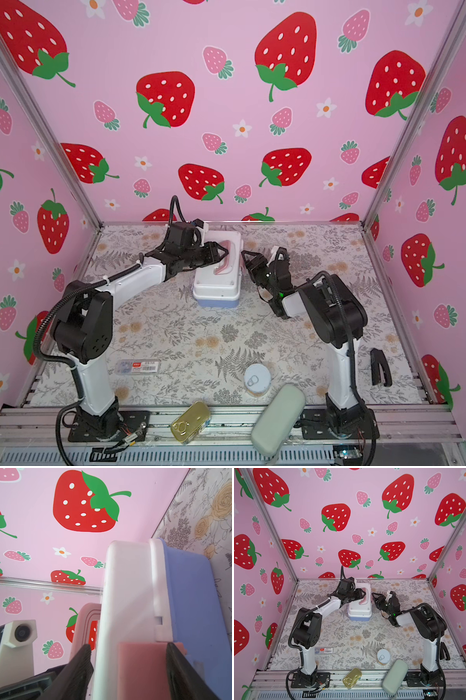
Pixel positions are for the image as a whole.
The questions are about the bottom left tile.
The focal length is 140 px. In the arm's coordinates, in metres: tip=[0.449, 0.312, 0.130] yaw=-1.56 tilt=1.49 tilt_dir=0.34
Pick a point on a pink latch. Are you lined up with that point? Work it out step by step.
Pink latch: pixel (138, 668)
Where the gripper would land if lowered straight down: (138, 652)
Offset right in the picture ≈ -0.005 m
Offset up in the picture ≈ -0.008 m
Picture right, in the arm's axes = (cos(yaw), sin(yaw)) = (cos(-1.56), sin(-1.56)) = (0.011, -1.000)
Picture up, in the arm's axes = (-sin(yaw), cos(yaw)) = (1.000, 0.011)
Move = offset right · picture right + offset up · picture up = -0.005 · (0.011, -1.000) + (-0.008) · (1.000, 0.011) = (-0.008, 0.005) m
Goal = tip + move = (0.449, 0.312) + (-0.008, 0.005) = (0.441, 0.317) m
Length of the move = √((-0.008)² + 0.005²) = 0.009 m
Lined up (within 0.02 m)? 0.009 < 0.02, so yes
